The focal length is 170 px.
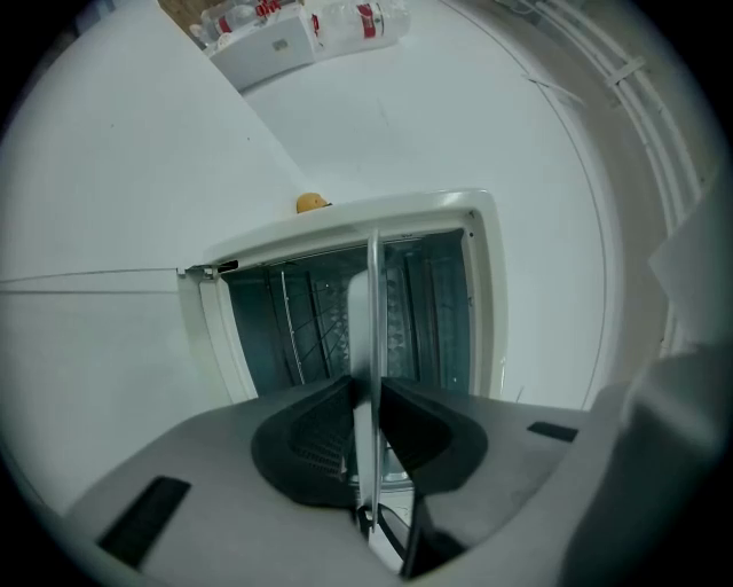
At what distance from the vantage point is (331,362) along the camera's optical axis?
0.361 m

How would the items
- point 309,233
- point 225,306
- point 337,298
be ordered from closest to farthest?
point 309,233 → point 225,306 → point 337,298

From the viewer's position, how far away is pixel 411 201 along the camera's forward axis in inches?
4.12

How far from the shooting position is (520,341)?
20.23 inches

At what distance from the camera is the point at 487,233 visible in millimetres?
104

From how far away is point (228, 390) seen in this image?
12.2cm

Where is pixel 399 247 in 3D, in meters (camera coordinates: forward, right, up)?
(0.149, 0.030, 0.041)

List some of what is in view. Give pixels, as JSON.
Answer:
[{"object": "wire rack", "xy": [300, 334]}]

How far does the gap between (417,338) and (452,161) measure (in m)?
0.594

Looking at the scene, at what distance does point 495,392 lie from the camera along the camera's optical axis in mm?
115

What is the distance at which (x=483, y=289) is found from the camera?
0.112 metres

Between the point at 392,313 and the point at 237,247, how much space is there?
0.306 meters

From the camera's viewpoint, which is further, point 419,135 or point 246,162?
point 419,135

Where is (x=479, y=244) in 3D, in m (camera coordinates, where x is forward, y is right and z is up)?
(0.109, 0.082, 0.035)

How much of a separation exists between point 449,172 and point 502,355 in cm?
60.5

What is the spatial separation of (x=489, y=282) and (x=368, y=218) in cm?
9.7

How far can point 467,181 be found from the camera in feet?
1.551

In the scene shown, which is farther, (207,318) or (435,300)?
(435,300)
